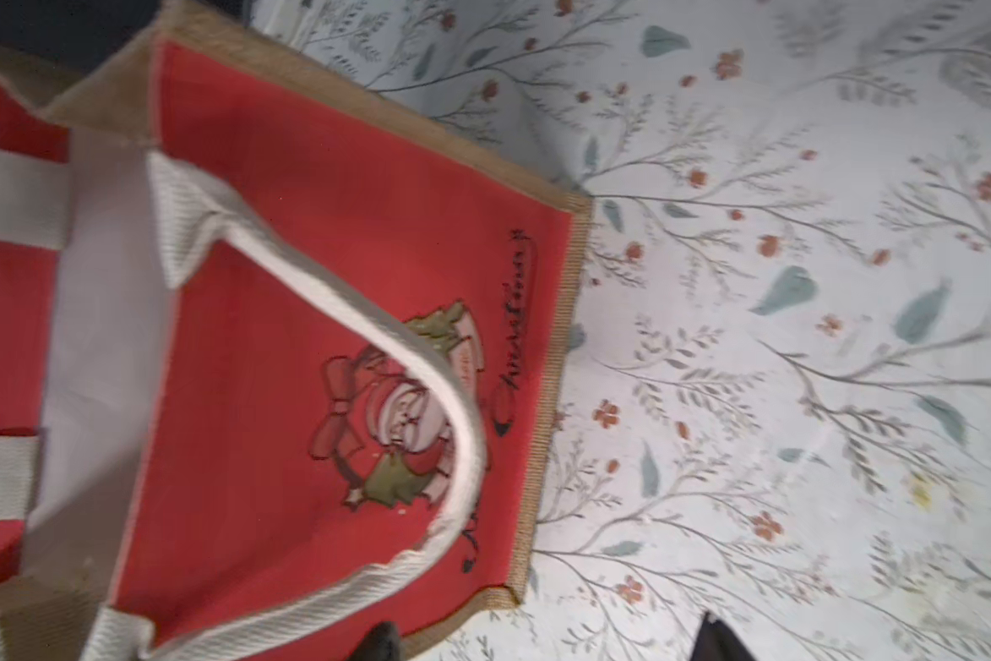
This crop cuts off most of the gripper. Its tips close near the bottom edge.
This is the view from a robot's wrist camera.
Operator: fingers -> the canvas bag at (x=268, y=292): lateral, vertical, depth?
Options: 10.3 cm right; 1.1 cm up; 12.2 cm forward | 10.3 cm left; 1.1 cm up; 12.2 cm forward
Robot: 10.3 cm left; 1.1 cm up; 12.2 cm forward
Operator: Give the horizontal offset in the image from the fingertips to the white handle.
Options: 10.5 cm right | 10.5 cm left
Robot: 10.5 cm left
Operator: The white handle: how far above or below the gripper axis, as the wrist camera sees it?
Options: 4.4 cm up | 4.4 cm down
Robot: 4.4 cm up
Operator: Give me the range from the camera to the white handle.
Options: 10.5 cm | 6.7 cm | 16.6 cm
Robot: 16.6 cm
